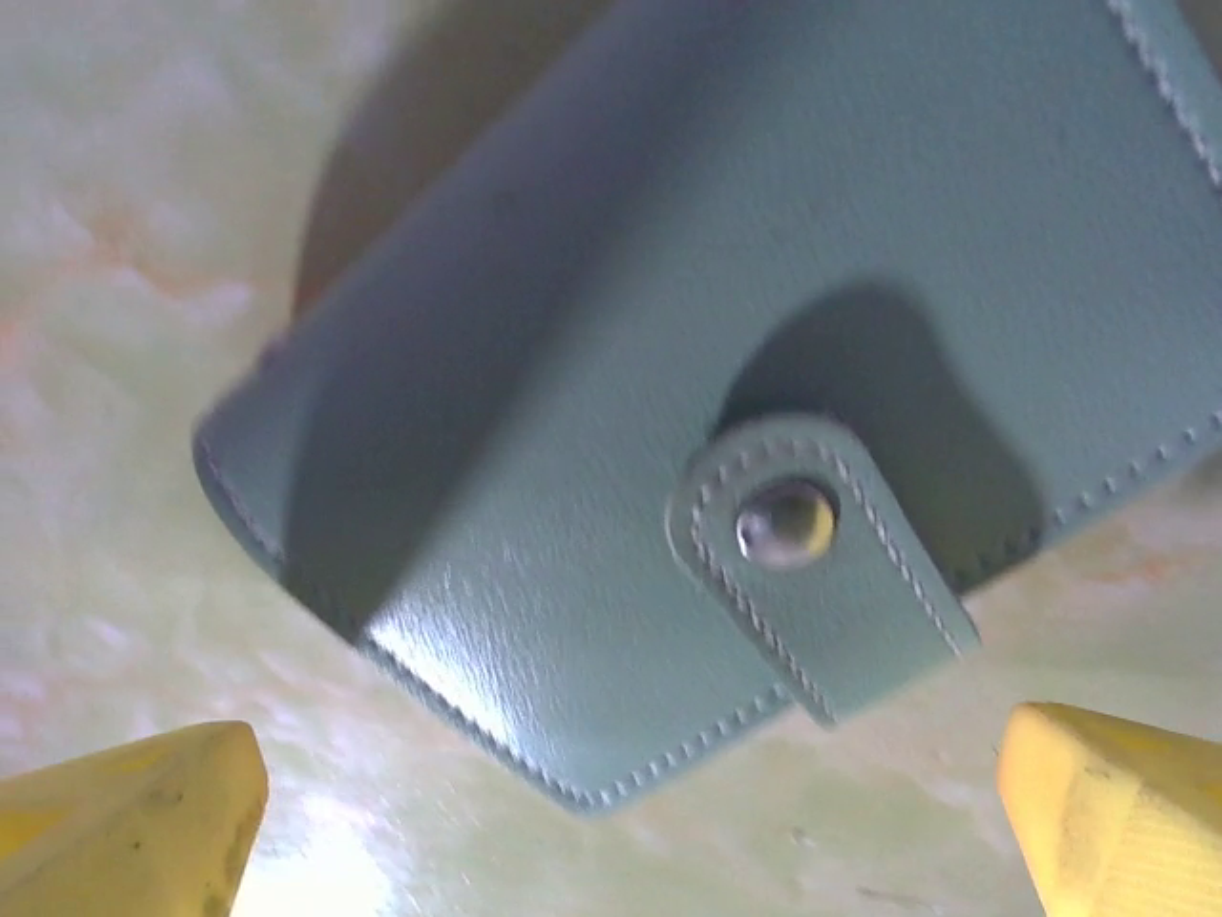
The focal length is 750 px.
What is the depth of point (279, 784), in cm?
13.2
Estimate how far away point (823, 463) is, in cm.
7.6
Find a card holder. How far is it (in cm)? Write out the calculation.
Pixel: (631, 363)
Edges: (547, 78), (967, 591)
Apparent span = √((967 - 547)² + (591 - 78)²) = 663 px
Actual span ≈ 7.3 cm
Distance = focal length · actual span / apparent span = 750 · 7.3 / 663 = 8.3 cm
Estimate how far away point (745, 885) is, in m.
0.126
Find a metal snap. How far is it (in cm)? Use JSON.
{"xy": [787, 520], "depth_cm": 7.9}
